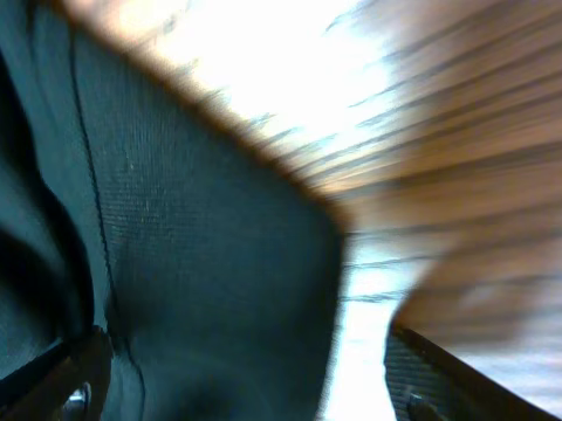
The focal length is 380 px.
Q1. Pixel <472, 358> is less than 2in from camera, true?
1. Yes
2. No
A1. 2. No

Q2. Pixel <213, 29> is less than 2in from camera, true?
1. No
2. Yes
A2. 1. No

Q3. Pixel <269, 67> is less than 2in from camera, true?
1. Yes
2. No
A3. 2. No

Q4. Pixel <143, 400> is less than 2in from camera, true?
1. Yes
2. No
A4. 2. No

Q5. Pixel <529, 34> is less than 5in from camera, true?
1. No
2. Yes
A5. 2. Yes

Q6. Pixel <148, 125> is less than 2in from camera, true?
1. Yes
2. No
A6. 2. No

Q7. In the actual world, pixel <143, 400> is how far from pixel <269, 67>?
1. 7in
2. 5in
3. 9in
4. 3in
A7. 2. 5in

Q8. Quick check: how far is pixel <179, 402> from pixel <213, 29>?
1. 9in
2. 4in
3. 18in
4. 2in
A8. 2. 4in

